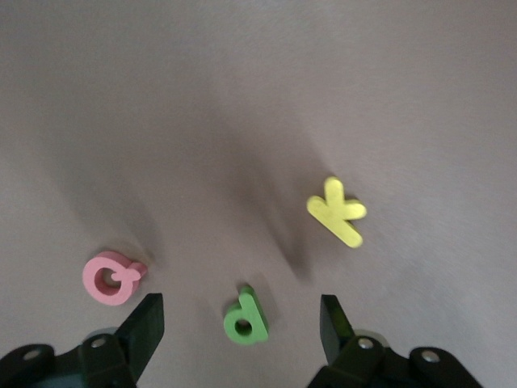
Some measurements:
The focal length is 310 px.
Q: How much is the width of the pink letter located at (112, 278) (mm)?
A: 33 mm
